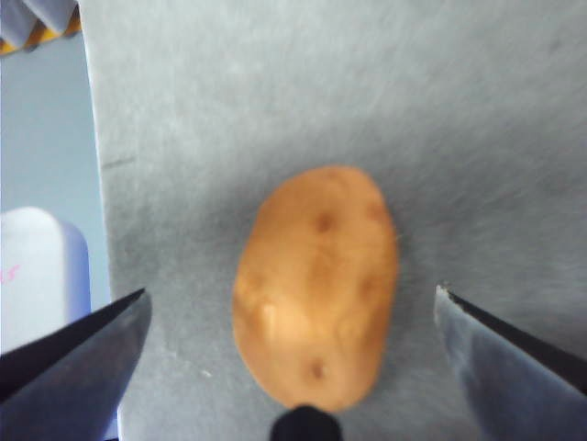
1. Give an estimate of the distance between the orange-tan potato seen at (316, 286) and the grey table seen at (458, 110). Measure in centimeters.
~12.7 cm
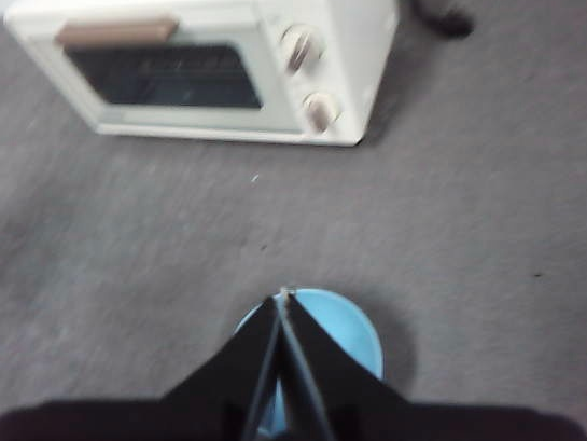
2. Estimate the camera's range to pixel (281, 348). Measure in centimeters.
~11.3 cm
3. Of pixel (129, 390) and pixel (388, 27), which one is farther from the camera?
Pixel (388, 27)
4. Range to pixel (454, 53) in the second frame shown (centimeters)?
~57.9 cm
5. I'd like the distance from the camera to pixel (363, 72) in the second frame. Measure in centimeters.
~48.0 cm
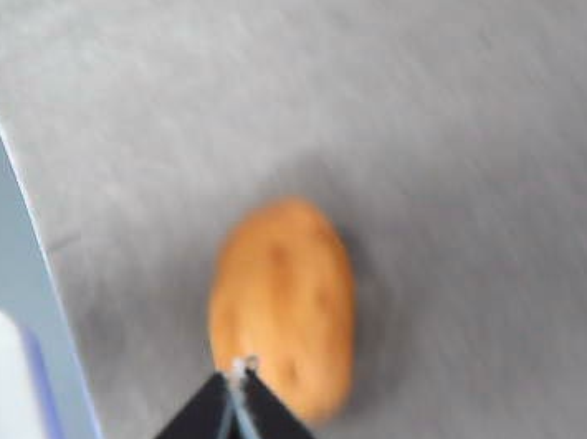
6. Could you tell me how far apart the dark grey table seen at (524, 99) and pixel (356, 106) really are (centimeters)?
~8.1 cm
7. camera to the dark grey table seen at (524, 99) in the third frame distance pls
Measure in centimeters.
~37.3 cm
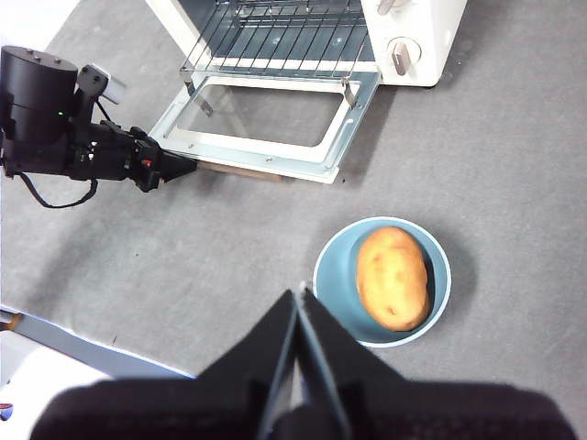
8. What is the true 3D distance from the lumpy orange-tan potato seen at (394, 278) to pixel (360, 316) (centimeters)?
~7.0 cm
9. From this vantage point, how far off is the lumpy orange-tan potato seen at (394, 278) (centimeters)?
~35.7 cm
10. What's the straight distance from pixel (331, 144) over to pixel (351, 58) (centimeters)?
~12.5 cm
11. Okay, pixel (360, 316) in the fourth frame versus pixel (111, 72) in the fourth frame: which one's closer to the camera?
Pixel (360, 316) in the fourth frame
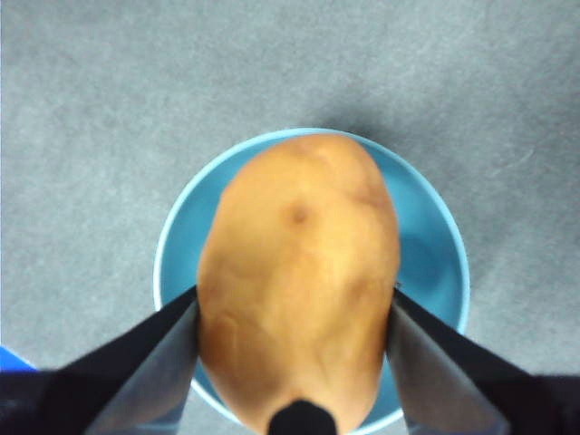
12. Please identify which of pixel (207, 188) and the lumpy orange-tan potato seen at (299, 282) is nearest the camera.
The lumpy orange-tan potato seen at (299, 282)
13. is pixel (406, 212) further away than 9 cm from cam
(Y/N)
Y
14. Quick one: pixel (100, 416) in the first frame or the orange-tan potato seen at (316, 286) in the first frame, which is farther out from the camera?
The orange-tan potato seen at (316, 286) in the first frame
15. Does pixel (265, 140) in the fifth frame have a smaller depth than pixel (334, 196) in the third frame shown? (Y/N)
Y
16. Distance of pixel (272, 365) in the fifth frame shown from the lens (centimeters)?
~9.0 cm
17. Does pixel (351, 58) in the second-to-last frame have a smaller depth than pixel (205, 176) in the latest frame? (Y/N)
N
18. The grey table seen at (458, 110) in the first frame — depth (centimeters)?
~21.1 cm
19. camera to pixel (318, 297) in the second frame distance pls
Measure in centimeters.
~41.5 cm
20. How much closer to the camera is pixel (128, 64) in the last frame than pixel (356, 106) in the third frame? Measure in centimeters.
17.4 cm
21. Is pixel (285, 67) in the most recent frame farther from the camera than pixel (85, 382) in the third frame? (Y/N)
N
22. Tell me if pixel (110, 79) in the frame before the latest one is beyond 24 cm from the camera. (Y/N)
Y
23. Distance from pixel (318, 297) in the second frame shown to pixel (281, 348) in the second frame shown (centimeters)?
~30.4 cm
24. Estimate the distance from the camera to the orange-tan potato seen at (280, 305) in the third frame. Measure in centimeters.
~30.2 cm
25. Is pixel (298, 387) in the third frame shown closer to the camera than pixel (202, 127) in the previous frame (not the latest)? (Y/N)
Y
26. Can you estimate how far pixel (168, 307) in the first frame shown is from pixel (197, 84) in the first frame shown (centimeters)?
~13.0 cm
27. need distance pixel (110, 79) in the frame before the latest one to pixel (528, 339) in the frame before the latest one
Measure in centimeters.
~46.2 cm
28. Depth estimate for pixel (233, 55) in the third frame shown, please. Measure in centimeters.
~42.3 cm
